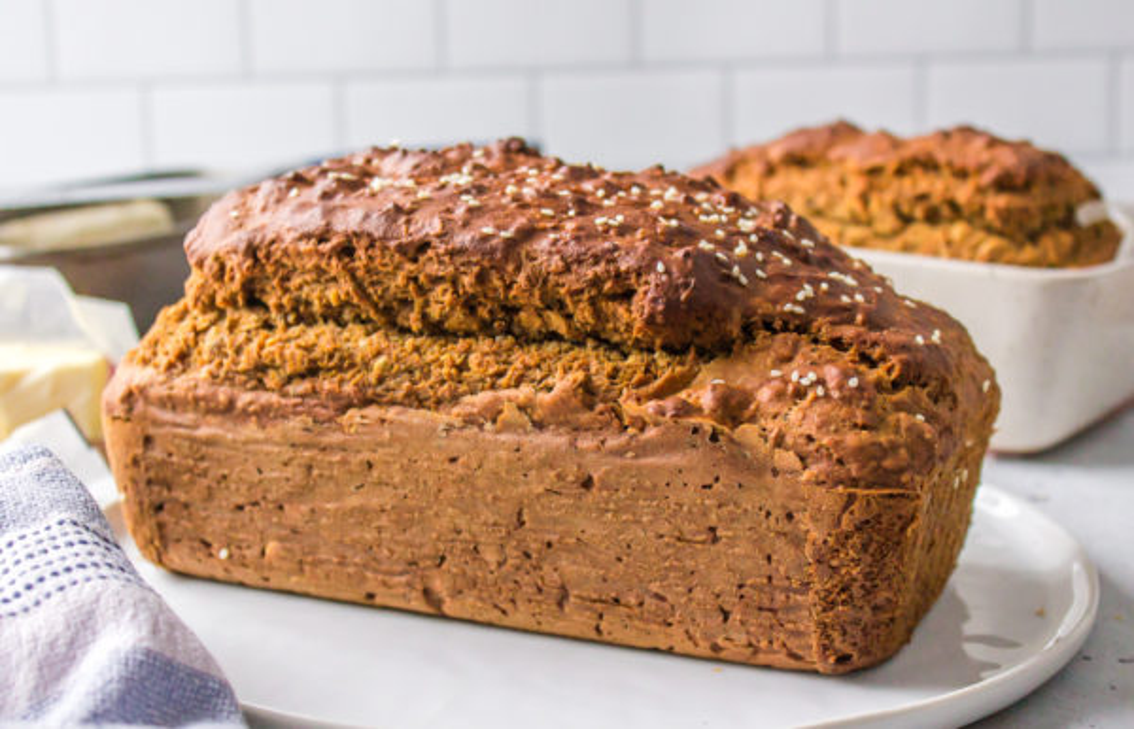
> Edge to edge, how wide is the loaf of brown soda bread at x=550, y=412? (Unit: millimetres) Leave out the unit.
118
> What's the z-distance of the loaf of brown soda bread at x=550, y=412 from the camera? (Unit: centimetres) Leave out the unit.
47.1
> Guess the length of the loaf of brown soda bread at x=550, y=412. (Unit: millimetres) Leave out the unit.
220
